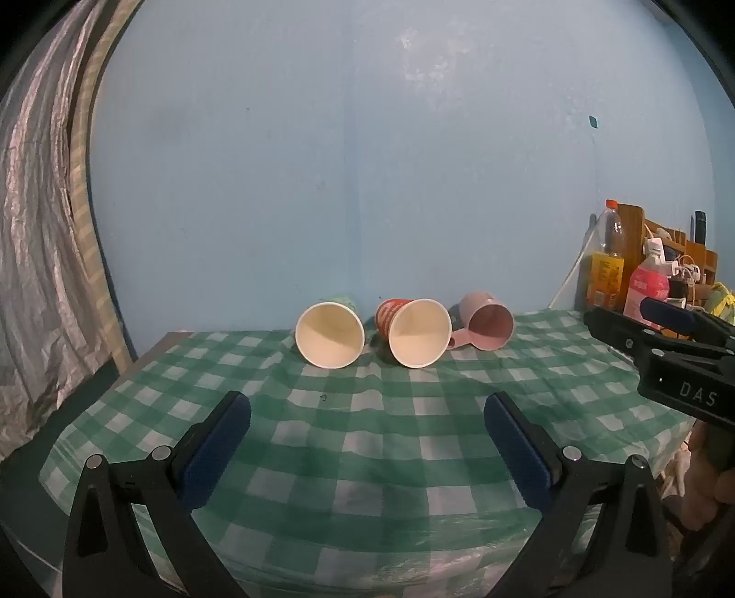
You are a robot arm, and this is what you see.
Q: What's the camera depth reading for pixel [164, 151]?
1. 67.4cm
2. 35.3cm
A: 2
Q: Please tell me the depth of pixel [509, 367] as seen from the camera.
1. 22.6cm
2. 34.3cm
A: 2
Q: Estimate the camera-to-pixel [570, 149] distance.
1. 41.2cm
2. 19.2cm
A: 1
